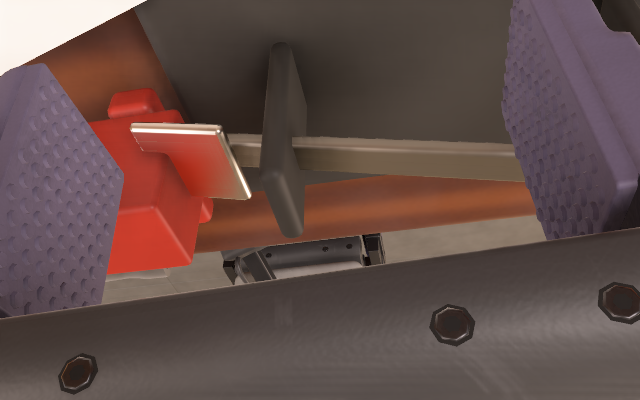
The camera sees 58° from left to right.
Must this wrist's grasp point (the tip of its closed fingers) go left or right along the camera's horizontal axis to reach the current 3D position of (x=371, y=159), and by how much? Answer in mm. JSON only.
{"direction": "right", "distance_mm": 21}

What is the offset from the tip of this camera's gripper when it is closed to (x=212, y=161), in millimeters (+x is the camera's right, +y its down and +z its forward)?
(-26, 13, 45)

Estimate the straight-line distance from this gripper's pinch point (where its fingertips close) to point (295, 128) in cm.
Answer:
4.9

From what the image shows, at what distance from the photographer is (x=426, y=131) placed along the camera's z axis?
0.719ft

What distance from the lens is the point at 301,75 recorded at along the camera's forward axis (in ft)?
0.653

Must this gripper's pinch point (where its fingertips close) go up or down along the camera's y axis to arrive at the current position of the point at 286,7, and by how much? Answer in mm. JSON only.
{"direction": "up", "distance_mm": 35}

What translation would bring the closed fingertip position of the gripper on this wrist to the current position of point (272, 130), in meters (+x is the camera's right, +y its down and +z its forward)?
(-0.007, 0.006, 0.031)

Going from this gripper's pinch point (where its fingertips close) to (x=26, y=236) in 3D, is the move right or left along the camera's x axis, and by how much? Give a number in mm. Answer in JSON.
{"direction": "left", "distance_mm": 46}

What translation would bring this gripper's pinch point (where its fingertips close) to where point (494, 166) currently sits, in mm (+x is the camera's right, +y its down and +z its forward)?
(53, 16, 26)

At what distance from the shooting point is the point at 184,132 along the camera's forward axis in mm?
167

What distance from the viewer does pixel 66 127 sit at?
123 millimetres

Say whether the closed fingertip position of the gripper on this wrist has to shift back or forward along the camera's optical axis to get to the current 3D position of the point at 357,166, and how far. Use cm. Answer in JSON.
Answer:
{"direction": "forward", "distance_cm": 3.9}

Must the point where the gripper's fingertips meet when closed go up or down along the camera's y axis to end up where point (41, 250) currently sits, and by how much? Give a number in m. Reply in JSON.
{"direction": "down", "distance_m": 0.034}

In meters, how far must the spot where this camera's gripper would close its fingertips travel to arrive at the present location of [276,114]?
0.036

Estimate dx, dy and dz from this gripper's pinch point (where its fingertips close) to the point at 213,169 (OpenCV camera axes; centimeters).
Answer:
(-2.6, 1.6, 4.8)

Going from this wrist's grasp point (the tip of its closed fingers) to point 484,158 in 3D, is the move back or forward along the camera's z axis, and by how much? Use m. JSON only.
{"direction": "forward", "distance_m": 0.025}

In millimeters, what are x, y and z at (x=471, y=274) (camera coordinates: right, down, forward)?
(17, 8, 66)

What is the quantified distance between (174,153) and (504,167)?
96 millimetres
